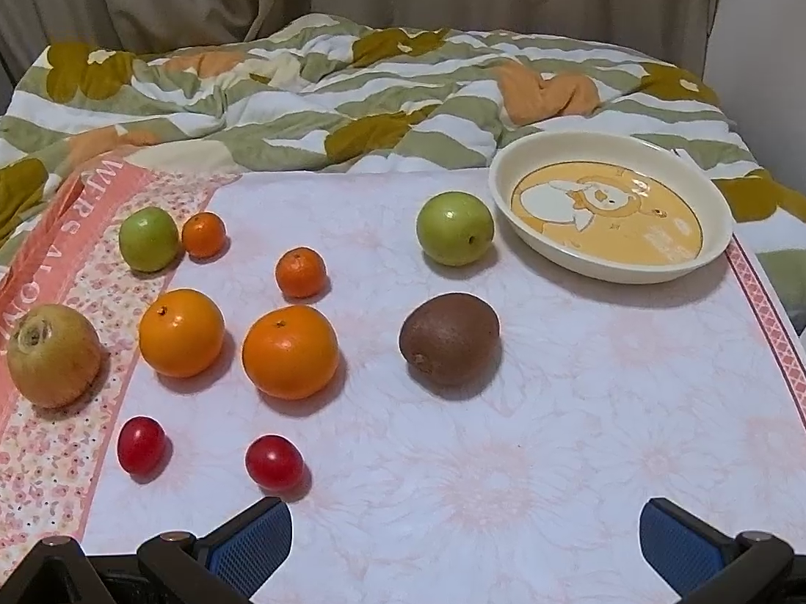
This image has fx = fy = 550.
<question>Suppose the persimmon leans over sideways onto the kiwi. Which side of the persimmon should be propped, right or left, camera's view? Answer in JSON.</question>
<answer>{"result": "right"}</answer>
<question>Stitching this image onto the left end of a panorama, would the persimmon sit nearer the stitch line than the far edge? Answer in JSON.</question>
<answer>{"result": "no"}</answer>
